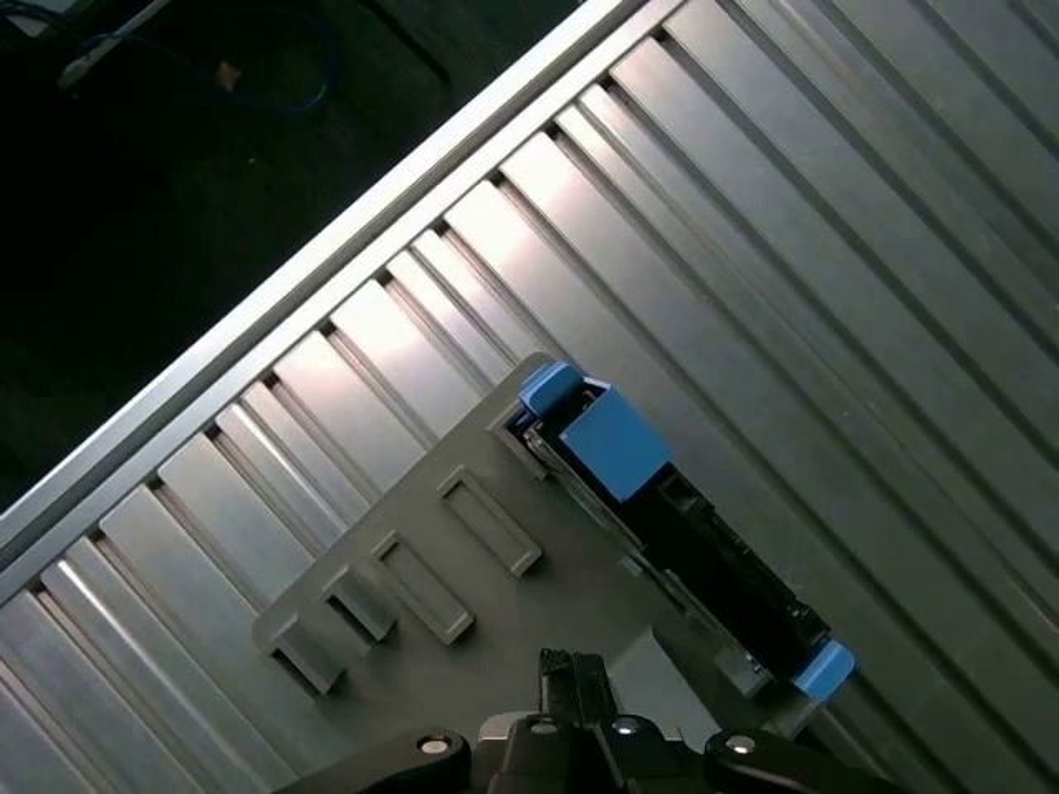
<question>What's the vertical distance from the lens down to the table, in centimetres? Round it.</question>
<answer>34</answer>
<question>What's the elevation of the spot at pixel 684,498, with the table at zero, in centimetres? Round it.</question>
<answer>15</answer>
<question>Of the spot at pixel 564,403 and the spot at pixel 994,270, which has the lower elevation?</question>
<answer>spot at pixel 994,270</answer>
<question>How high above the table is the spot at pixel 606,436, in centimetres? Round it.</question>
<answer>16</answer>
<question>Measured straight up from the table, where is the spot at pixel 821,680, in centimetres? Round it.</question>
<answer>16</answer>
